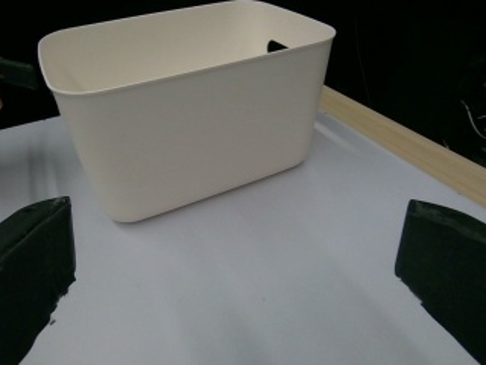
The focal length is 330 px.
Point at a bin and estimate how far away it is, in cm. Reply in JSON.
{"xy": [184, 85], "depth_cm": 25.3}
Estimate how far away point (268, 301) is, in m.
0.263
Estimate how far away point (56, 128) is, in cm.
49.9
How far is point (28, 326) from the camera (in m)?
0.067
